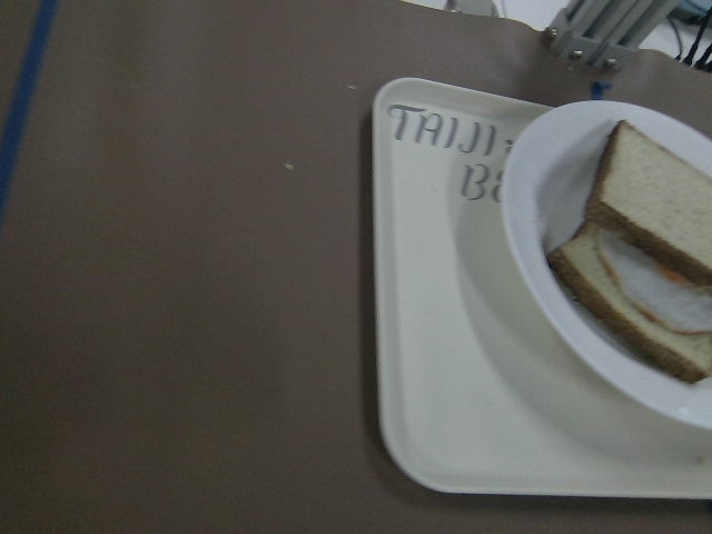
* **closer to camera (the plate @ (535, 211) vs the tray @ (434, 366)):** the tray
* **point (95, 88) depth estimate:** 31 centimetres
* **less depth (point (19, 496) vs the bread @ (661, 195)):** point (19, 496)
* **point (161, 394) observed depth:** 26 centimetres
